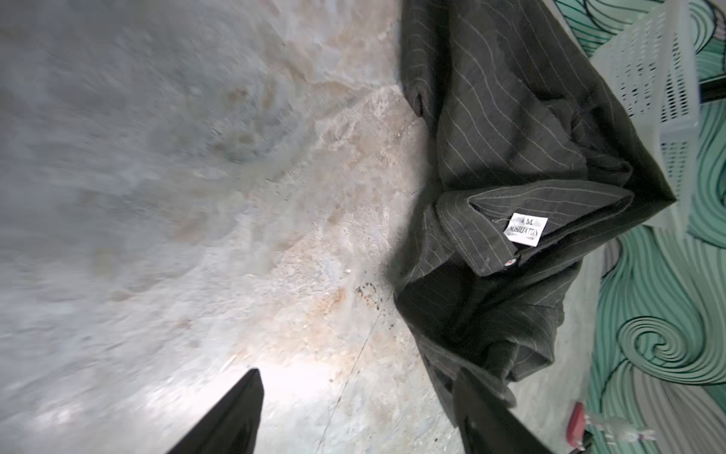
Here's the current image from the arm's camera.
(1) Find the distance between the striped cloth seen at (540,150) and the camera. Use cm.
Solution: Approximately 20.8 cm
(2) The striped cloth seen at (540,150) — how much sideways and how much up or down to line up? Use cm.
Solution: Right by 15.2 cm; up by 5.0 cm
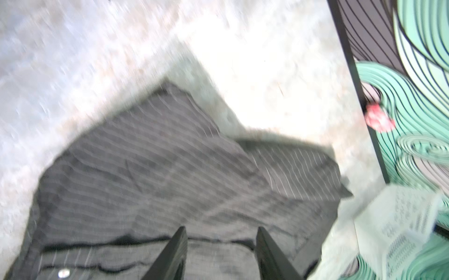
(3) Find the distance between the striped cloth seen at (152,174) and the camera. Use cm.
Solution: Approximately 22.6 cm
